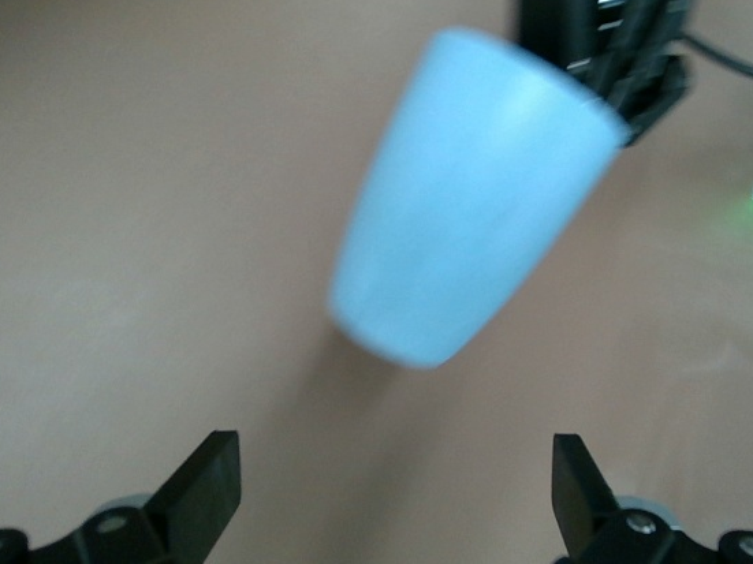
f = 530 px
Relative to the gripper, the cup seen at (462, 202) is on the right.
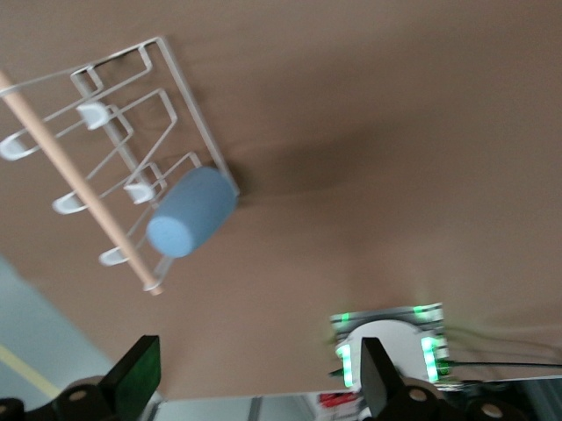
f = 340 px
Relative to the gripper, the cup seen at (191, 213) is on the left.
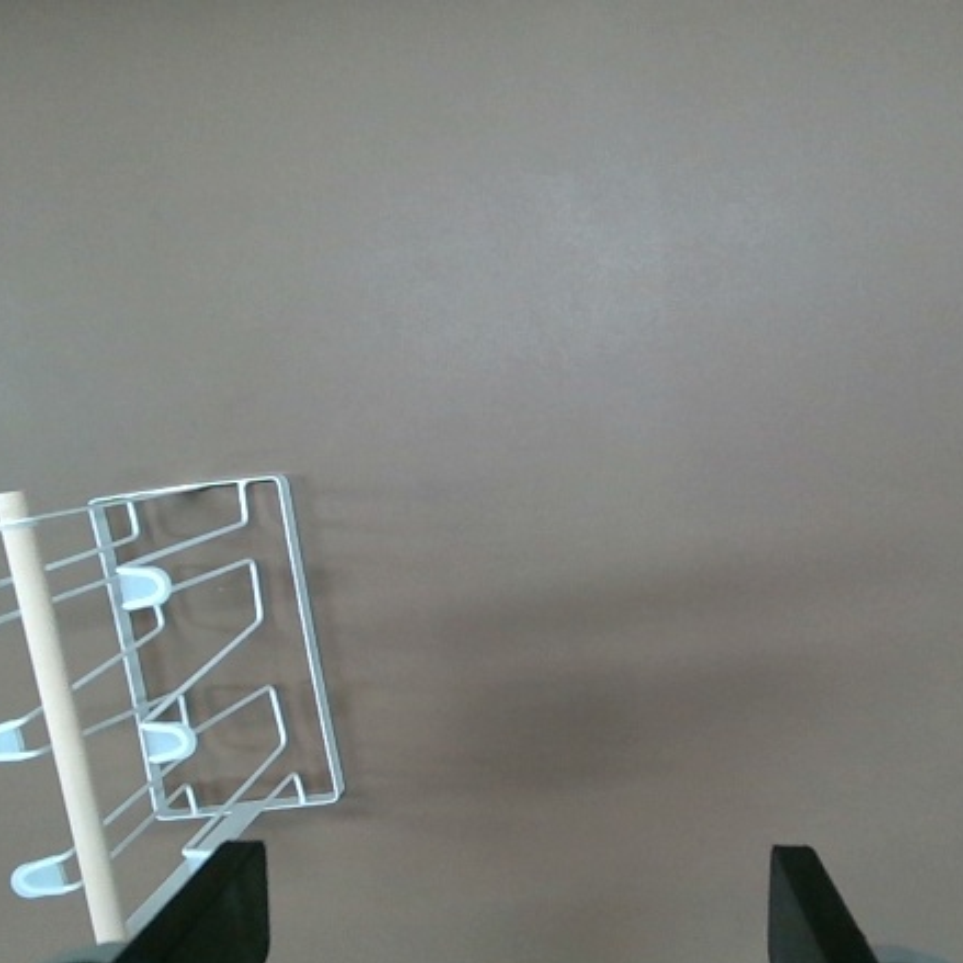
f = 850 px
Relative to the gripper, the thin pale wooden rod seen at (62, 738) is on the left.
